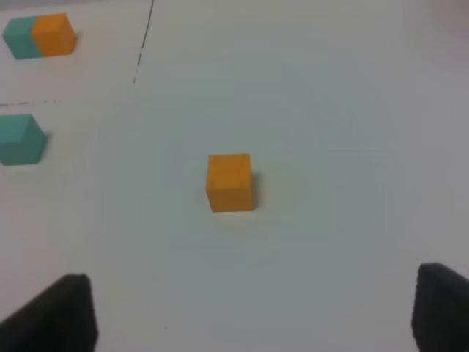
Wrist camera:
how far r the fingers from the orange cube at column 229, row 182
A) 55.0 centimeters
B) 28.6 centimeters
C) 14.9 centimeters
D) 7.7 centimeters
B
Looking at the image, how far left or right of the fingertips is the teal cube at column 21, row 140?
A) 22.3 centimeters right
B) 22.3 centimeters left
B
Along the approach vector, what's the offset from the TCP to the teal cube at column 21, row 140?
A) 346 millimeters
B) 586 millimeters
A
